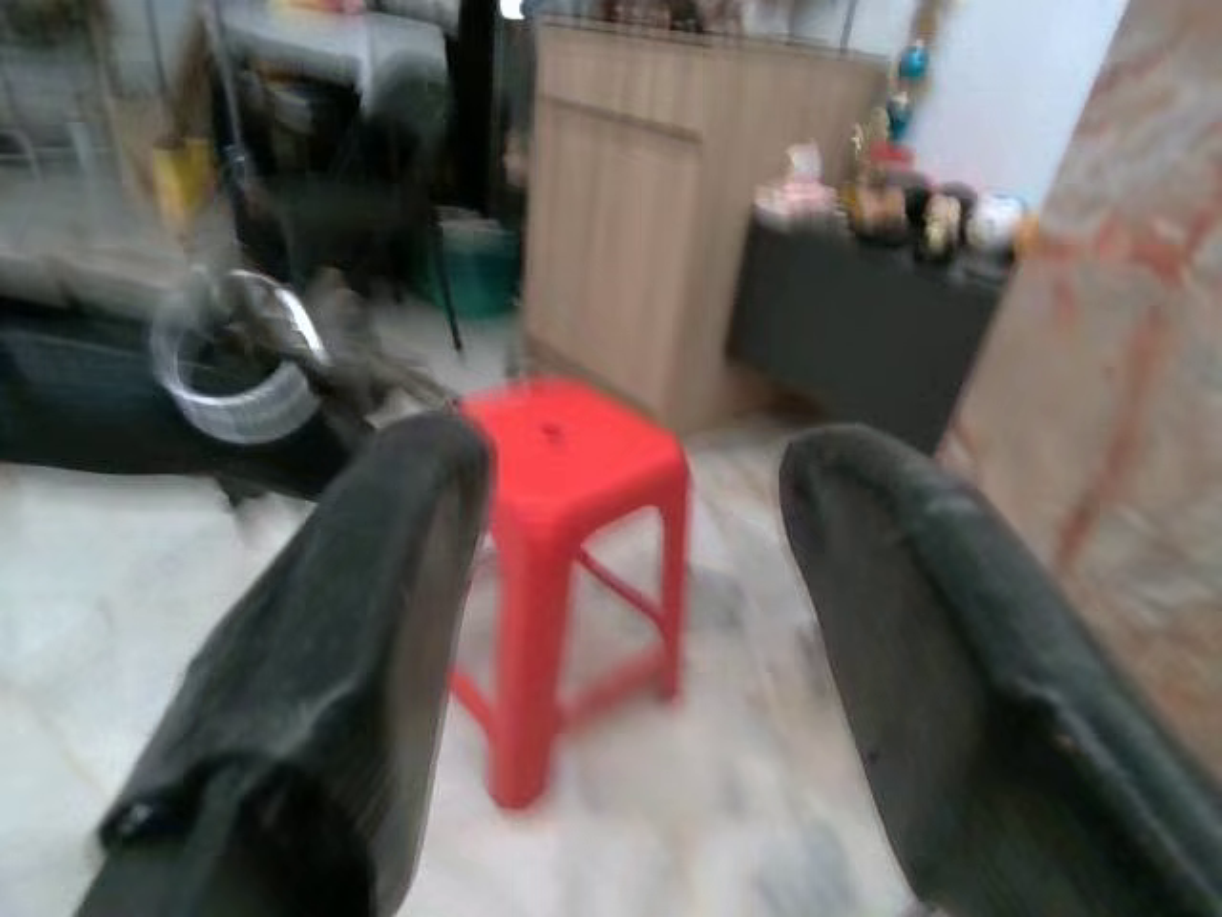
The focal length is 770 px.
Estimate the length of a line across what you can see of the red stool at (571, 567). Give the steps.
Real size ≈ 44.1 cm
Edges: (563, 730), (582, 386)
Size in the image = √((582 - 563)² + (730 - 386)²) = 345 px
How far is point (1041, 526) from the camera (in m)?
0.705
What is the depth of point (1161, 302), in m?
0.605
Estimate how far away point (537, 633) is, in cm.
85.1
